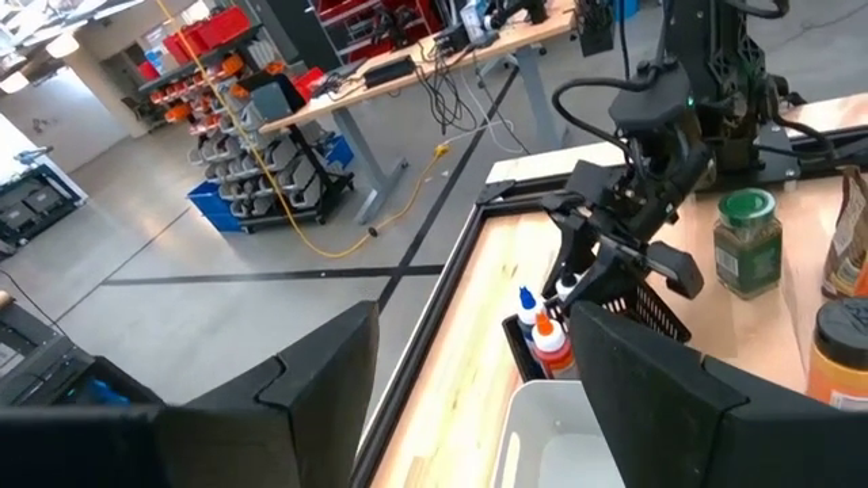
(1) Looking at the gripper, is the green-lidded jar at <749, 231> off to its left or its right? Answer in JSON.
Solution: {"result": "right"}
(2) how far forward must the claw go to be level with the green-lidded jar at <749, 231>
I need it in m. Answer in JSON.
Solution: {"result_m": 0.286}
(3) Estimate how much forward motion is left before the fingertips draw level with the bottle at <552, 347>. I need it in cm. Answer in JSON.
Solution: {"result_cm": 23.9}
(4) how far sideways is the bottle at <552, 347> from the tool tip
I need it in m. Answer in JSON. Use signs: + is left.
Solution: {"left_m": -0.091}
